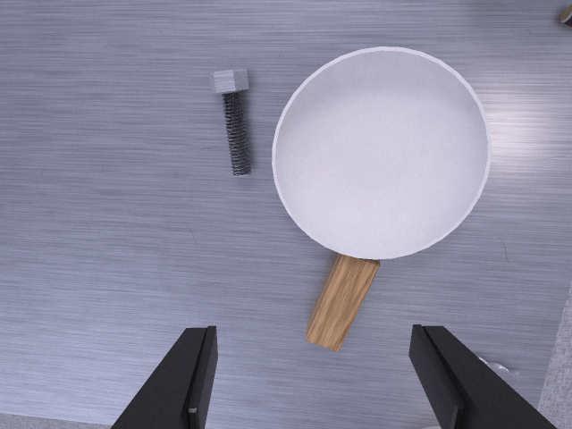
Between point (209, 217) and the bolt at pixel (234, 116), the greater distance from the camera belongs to point (209, 217).
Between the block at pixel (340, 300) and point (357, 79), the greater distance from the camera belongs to the block at pixel (340, 300).
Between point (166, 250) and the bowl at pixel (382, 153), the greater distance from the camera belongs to point (166, 250).
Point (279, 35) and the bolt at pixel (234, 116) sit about 0.08 m from each other.
